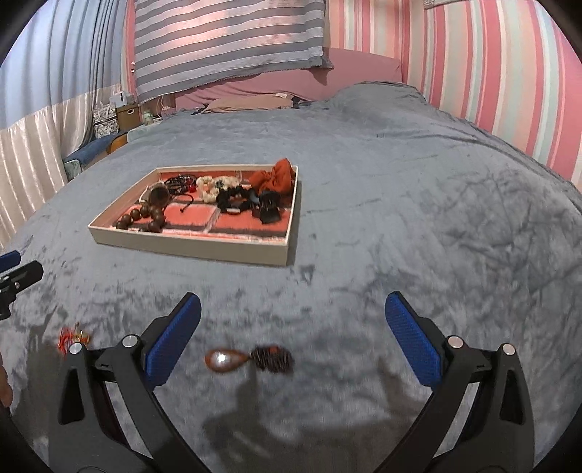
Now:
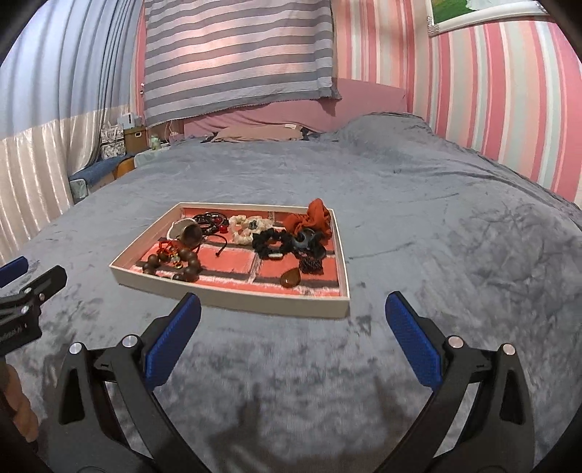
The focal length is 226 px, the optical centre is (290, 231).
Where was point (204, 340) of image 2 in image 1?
[155, 283]
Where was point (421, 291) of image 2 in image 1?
[377, 246]
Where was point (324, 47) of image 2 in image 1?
[315, 18]
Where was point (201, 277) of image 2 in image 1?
[164, 230]
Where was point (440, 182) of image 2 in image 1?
[420, 144]
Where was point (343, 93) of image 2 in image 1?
[335, 62]
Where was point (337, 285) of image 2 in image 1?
[285, 234]
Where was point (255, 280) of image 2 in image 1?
[210, 231]
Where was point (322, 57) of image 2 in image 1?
[313, 28]
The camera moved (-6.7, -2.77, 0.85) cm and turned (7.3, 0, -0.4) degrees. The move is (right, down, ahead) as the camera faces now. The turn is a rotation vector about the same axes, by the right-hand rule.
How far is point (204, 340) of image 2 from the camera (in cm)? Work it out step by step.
Match in image 1: (155, 283)
Lens distortion: too large to triangulate
Estimated depth: about 20.6 cm
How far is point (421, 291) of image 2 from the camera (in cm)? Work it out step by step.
Match in image 1: (377, 246)
Lens distortion: too large to triangulate
Estimated depth: about 26.4 cm
